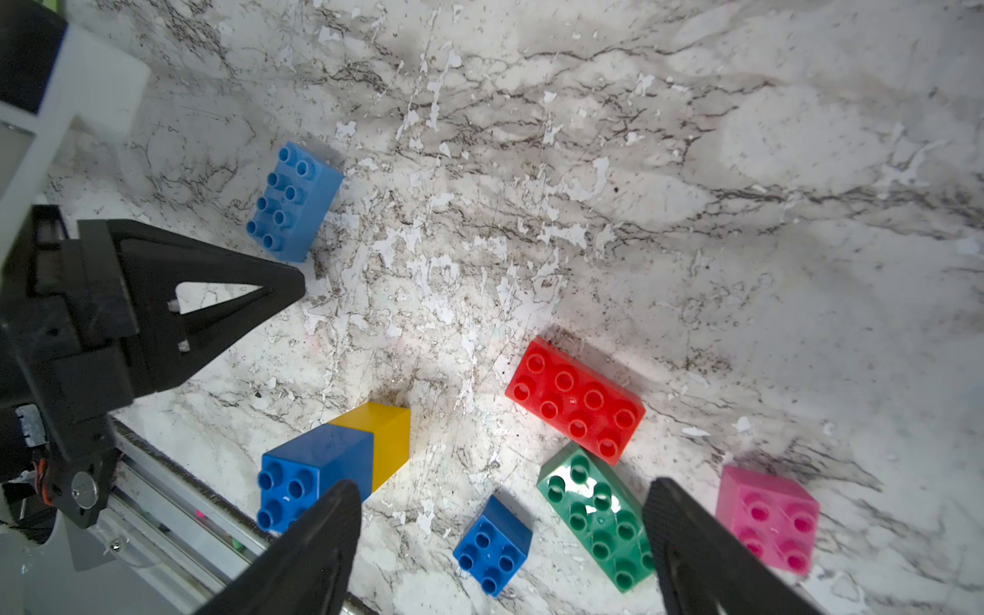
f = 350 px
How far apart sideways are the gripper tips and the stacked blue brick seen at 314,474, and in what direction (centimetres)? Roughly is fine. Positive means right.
-8

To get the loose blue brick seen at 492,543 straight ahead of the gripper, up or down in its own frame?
down

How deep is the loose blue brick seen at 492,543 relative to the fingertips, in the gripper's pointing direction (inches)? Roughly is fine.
2

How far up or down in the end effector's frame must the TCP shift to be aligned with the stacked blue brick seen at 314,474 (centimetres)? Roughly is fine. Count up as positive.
-4

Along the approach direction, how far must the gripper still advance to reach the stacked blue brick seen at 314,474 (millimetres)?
38

